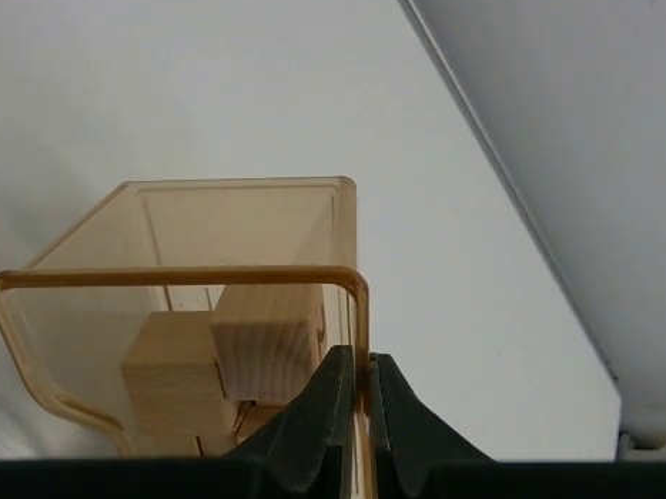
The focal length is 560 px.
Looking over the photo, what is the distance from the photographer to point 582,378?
0.593m

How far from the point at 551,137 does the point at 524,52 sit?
0.300 ft

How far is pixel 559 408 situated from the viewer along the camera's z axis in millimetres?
532

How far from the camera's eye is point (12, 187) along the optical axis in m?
0.212

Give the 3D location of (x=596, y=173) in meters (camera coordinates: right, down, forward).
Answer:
(0.266, -0.077, 0.555)

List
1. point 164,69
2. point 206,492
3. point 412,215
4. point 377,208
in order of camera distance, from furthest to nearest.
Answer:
1. point 412,215
2. point 377,208
3. point 164,69
4. point 206,492

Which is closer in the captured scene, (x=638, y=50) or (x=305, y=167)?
(x=305, y=167)

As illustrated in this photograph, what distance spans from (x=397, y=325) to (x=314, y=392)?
0.849 feet

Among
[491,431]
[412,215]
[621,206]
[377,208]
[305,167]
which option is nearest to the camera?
[305,167]

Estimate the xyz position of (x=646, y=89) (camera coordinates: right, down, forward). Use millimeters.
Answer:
(276, -141, 482)

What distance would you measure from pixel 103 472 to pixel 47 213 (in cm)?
20.9

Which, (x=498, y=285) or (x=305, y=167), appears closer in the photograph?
(x=305, y=167)

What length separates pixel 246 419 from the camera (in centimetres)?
16.0

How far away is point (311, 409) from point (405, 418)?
1.7 centimetres

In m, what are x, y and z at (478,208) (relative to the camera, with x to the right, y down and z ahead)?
(0.125, -0.035, 0.478)

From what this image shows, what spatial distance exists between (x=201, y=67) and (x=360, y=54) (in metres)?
0.138

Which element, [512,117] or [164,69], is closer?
[164,69]

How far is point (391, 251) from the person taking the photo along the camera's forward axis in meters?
0.373

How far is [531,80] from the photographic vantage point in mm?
517

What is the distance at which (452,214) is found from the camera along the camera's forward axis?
44.2 centimetres

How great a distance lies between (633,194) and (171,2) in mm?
475

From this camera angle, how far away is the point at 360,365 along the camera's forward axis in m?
0.128

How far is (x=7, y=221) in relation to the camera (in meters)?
0.208
